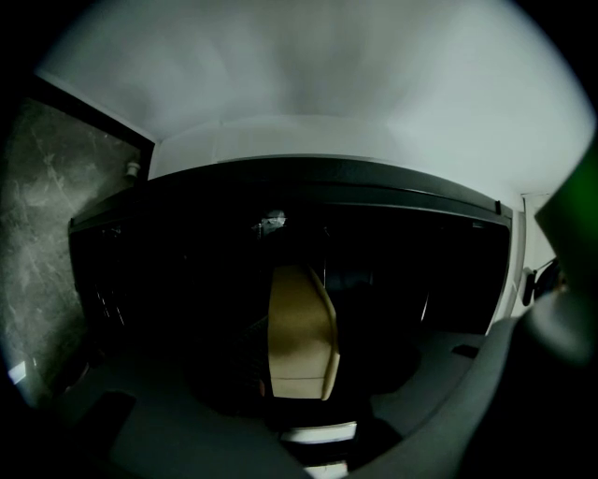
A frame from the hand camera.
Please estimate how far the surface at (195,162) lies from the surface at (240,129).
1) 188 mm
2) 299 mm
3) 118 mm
1
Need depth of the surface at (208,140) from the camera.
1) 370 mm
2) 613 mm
1
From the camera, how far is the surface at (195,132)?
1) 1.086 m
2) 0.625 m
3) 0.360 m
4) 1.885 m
3
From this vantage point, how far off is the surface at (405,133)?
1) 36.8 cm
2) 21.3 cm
1
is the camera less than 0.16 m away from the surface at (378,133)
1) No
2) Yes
1
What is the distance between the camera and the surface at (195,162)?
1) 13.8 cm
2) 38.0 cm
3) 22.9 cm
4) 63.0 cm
2
